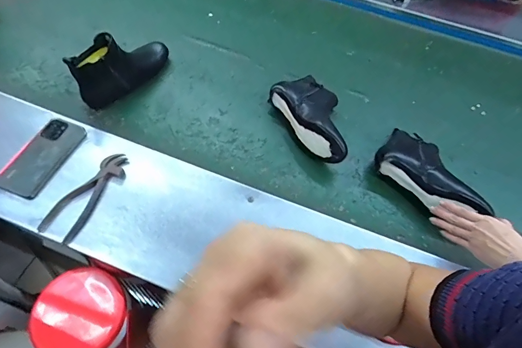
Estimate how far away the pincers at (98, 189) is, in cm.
62.9
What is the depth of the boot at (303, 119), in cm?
77.2
